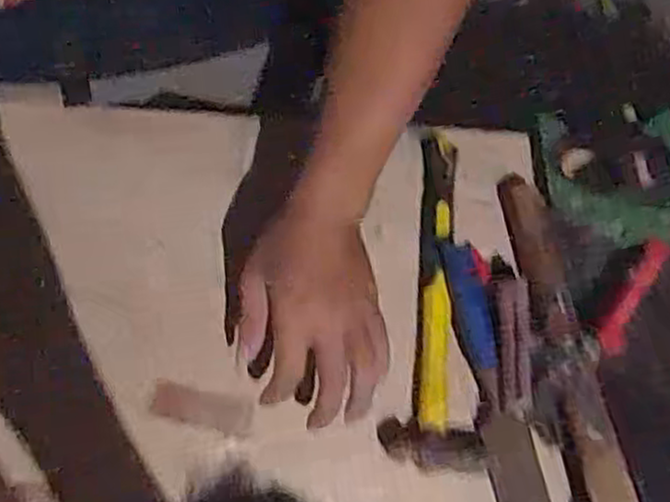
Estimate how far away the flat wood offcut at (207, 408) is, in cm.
57.4
